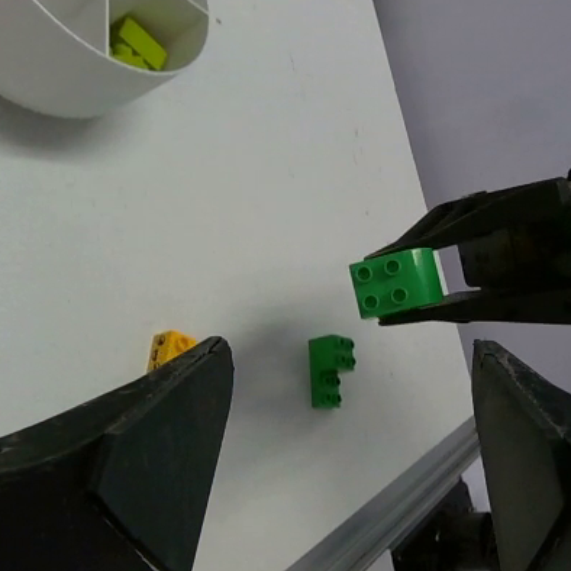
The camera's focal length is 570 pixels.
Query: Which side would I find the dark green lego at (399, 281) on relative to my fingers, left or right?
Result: Right.
